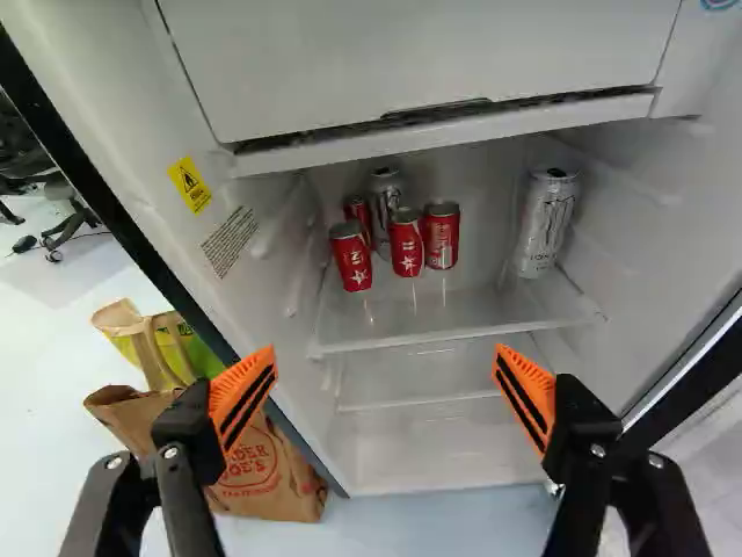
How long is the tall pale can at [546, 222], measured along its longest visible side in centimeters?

About 15.4 cm.

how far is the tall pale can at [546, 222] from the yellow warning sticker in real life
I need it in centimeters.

About 39.4 cm.

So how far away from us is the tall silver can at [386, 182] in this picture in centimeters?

About 42.0 cm.

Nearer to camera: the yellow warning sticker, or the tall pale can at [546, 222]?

The yellow warning sticker.

